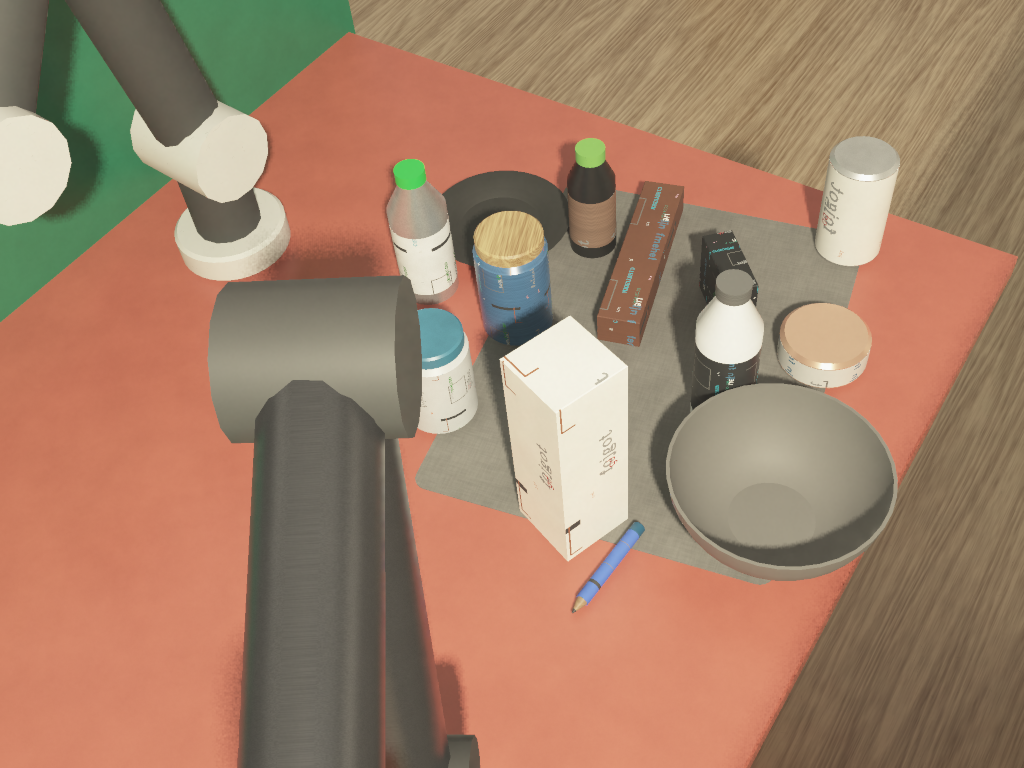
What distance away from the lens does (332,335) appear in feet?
1.558

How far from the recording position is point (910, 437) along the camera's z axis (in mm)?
1031

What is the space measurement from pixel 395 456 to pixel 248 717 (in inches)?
5.85

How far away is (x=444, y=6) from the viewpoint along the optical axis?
2730 mm

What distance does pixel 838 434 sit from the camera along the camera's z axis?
0.981 meters

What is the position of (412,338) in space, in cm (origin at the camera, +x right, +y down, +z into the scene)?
(-4.5, -2.1, 51.8)

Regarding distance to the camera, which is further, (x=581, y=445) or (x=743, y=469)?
(x=743, y=469)

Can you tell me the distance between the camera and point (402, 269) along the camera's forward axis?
1.159 metres

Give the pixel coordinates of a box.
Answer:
(640, 264)

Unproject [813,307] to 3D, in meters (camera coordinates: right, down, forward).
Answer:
(0.291, -0.074, 1.092)

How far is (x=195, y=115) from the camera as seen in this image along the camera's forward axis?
42.96 inches

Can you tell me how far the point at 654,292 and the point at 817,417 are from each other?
23.8 centimetres

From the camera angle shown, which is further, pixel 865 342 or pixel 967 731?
pixel 967 731

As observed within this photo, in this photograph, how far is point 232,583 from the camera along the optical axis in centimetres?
99.0

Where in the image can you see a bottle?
[591, 201]

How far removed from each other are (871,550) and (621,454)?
3.047ft

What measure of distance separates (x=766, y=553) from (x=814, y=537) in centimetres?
4.4

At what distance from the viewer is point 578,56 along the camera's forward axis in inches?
100.72

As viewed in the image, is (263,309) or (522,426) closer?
(263,309)
